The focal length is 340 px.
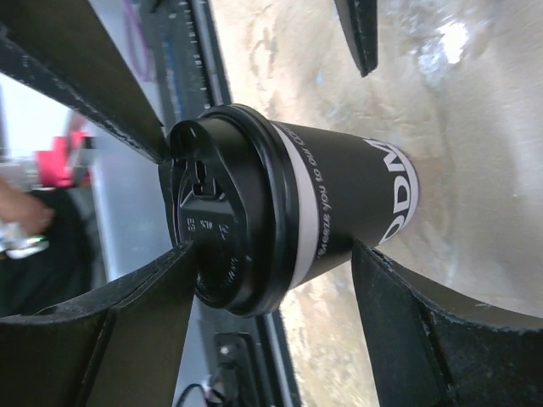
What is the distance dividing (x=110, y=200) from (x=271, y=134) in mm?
671

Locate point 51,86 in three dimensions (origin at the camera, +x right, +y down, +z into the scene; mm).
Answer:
(-68, -36, 98)

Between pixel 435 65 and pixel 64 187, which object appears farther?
pixel 64 187

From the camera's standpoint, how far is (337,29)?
0.725 feet

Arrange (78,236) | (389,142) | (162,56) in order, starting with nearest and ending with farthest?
(389,142)
(162,56)
(78,236)

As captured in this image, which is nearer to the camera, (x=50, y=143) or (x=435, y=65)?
(x=435, y=65)

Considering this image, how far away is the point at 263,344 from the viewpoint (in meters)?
0.324

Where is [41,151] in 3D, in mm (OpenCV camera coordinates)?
(-687, -166, 956)

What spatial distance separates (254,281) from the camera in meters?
0.115

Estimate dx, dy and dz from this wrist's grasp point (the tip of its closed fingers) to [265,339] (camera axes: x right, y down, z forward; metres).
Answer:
(-0.011, 0.110, 0.175)

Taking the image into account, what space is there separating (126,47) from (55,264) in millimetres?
655

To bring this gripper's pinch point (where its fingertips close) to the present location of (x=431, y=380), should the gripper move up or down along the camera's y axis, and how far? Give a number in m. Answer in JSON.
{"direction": "down", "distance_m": 0.021}

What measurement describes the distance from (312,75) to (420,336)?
20.7 centimetres

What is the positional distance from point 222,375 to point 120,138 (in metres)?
0.320

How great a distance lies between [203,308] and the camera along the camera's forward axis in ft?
1.322

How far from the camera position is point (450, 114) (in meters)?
0.171

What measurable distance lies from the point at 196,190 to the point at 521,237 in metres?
0.149

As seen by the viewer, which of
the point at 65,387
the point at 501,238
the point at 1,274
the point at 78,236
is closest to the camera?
the point at 65,387

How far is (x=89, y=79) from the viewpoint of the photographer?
0.106m

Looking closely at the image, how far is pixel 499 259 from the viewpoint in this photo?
161mm

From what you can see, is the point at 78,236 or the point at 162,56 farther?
the point at 78,236

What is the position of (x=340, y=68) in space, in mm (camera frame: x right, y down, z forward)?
(42, -94, 222)

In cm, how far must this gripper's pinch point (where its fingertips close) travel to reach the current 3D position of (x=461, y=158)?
10.7

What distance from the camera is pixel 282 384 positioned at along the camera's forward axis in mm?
312

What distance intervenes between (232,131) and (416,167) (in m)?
0.117

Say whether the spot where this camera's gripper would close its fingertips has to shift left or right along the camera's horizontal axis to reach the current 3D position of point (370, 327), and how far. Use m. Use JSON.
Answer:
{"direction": "right", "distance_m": 0.036}

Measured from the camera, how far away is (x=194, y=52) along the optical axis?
1.206 ft
